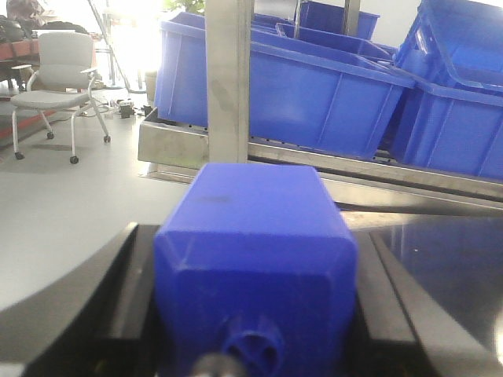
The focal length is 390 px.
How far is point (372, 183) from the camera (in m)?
0.67
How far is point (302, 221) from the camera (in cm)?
8.4
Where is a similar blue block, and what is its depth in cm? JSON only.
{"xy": [255, 249], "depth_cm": 7.6}
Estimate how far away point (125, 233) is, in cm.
10.3
